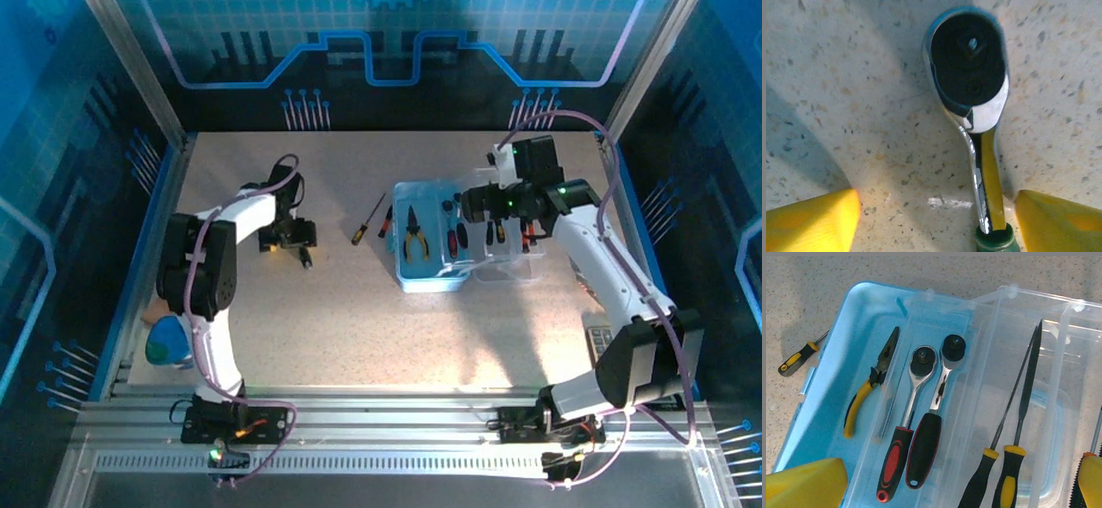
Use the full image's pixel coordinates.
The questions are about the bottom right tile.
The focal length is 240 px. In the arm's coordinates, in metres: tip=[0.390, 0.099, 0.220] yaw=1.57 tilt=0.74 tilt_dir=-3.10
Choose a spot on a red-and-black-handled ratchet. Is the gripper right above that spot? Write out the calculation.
Red-and-black-handled ratchet: pixel (895, 458)
Going straight down, the gripper lands at: (969, 457)
Gap right in the image ≈ -0.065 m
Gap up in the image ≈ 0.001 m
Image right, in the arm's axes = (cos(yaw), sin(yaw)) = (cos(1.57), sin(1.57)) = (0.001, 1.000)
Image up, in the arm's axes = (-sin(yaw), cos(yaw)) = (-1.000, 0.001)
Move = gap right × image right + gap up × image up = -0.065 × (0.001, 1.000) + 0.001 × (-1.000, 0.001) = (-0.001, -0.065) m
Target = tip + move = (0.390, 0.099) + (-0.001, -0.065) = (0.389, 0.034) m
Length of the move = √((-0.001)² + (-0.065)²) = 0.065 m
Lined up (within 0.02 m)? 0.065 ≥ 0.02, so no
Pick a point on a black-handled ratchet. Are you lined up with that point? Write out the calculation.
Black-handled ratchet: pixel (925, 450)
Going straight down, the gripper lands at: (969, 457)
Gap right in the image ≈ -0.038 m
Gap up in the image ≈ 0.008 m
Image right, in the arm's axes = (cos(yaw), sin(yaw)) = (cos(1.57), sin(1.57)) = (0.001, 1.000)
Image up, in the arm's axes = (-sin(yaw), cos(yaw)) = (-1.000, 0.001)
Move = gap right × image right + gap up × image up = -0.038 × (0.001, 1.000) + 0.008 × (-1.000, 0.001) = (-0.008, -0.038) m
Target = tip + move = (0.390, 0.099) + (-0.008, -0.038) = (0.382, 0.061) m
Length of the move = √((-0.008)² + (-0.038)²) = 0.039 m
Lined up (within 0.02 m)? 0.039 ≥ 0.02, so no
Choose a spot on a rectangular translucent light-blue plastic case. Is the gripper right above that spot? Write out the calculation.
Rectangular translucent light-blue plastic case: pixel (856, 314)
Going straight down, the gripper lands at: (969, 457)
Gap right in the image ≈ -0.139 m
Gap up in the image ≈ 0.175 m
Image right, in the arm's axes = (cos(yaw), sin(yaw)) = (cos(1.57), sin(1.57)) = (0.001, 1.000)
Image up, in the arm's axes = (-sin(yaw), cos(yaw)) = (-1.000, 0.001)
Move = gap right × image right + gap up × image up = -0.139 × (0.001, 1.000) + 0.175 × (-1.000, 0.001) = (-0.175, -0.139) m
Target = tip + move = (0.390, 0.099) + (-0.175, -0.139) = (0.215, -0.040) m
Length of the move = √((-0.175)² + (-0.139)²) = 0.223 m
Lined up (within 0.02 m)? 0.223 ≥ 0.02, so no
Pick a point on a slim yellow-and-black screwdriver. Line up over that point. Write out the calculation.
Slim yellow-and-black screwdriver: pixel (799, 360)
Going straight down, the gripper lands at: (969, 457)
Gap right in the image ≈ -0.236 m
Gap up in the image ≈ 0.132 m
Image right, in the arm's axes = (cos(yaw), sin(yaw)) = (cos(1.57), sin(1.57)) = (0.001, 1.000)
Image up, in the arm's axes = (-sin(yaw), cos(yaw)) = (-1.000, 0.001)
Move = gap right × image right + gap up × image up = -0.236 × (0.001, 1.000) + 0.132 × (-1.000, 0.001) = (-0.132, -0.236) m
Target = tip + move = (0.390, 0.099) + (-0.132, -0.236) = (0.258, -0.137) m
Length of the move = √((-0.132)² + (-0.236)²) = 0.270 m
Lined up to begin with (within 0.02 m)? 0.270 ≥ 0.02, so no
